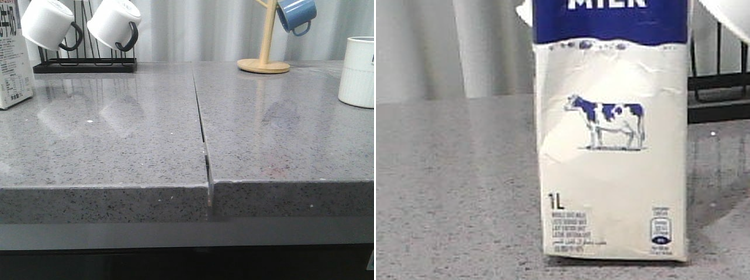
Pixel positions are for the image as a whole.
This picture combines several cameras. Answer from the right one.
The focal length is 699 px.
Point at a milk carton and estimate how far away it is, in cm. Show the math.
Position in the image: (612, 77)
Opposite edges: (534, 73), (686, 77)
Size in pixels = sqrt((686 - 534)**2 + (77 - 73)**2) = 152 px
Actual size ~ 7.1 cm
Distance = focal length * actual size / size in pixels = 699 * 7.1 / 152 = 32.7 cm
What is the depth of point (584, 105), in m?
0.331
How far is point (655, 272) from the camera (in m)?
0.351
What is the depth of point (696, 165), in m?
0.506
